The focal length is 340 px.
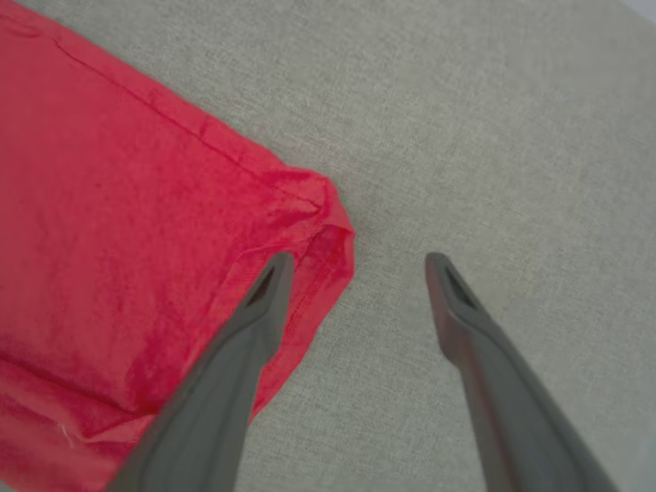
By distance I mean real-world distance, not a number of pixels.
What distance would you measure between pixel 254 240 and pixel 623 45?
29.6cm

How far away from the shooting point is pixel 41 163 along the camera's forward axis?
0.177 metres

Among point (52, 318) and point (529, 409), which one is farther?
point (52, 318)

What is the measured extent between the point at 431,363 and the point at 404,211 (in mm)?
94

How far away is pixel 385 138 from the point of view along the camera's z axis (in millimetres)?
194

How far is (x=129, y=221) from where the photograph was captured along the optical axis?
0.593ft

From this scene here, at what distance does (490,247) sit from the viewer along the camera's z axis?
20.3cm

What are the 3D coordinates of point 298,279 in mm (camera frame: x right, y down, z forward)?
(-16, 18, 187)

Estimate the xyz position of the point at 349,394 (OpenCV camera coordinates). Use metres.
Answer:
(0.013, 0.088, 0.199)

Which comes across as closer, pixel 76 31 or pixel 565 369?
pixel 76 31

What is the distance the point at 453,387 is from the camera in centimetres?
20.4

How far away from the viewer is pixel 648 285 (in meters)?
0.220

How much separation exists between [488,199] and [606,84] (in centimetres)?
12.8

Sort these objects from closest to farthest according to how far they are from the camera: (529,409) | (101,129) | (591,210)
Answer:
(529,409)
(101,129)
(591,210)

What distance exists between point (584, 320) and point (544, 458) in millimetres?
213

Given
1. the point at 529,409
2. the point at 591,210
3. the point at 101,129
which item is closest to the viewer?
the point at 529,409

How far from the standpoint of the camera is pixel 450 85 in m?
0.199

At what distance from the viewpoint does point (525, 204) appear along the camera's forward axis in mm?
205

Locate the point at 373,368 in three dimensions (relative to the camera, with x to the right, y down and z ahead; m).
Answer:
(0.027, 0.073, 0.199)

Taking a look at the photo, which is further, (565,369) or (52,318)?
(565,369)

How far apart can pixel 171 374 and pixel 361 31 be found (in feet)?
0.726

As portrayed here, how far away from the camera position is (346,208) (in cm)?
19.2

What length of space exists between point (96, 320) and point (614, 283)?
32.2 centimetres
